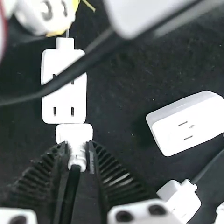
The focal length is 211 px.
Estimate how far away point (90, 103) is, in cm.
15.9
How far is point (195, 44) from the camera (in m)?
0.136
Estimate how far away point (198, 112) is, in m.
0.138
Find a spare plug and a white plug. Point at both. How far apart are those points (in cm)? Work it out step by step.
Spare plug: pixel (178, 198), depth ≈ 18.1 cm
White plug: pixel (74, 134), depth ≈ 13.3 cm
Gap across the image ≈ 10.4 cm
Depth gap = 18.1 - 13.3 = 4.8 cm
Straight-line distance = √(gap across the image² + depth gap²) = √(10.4² + 4.8²) = 11.5 cm
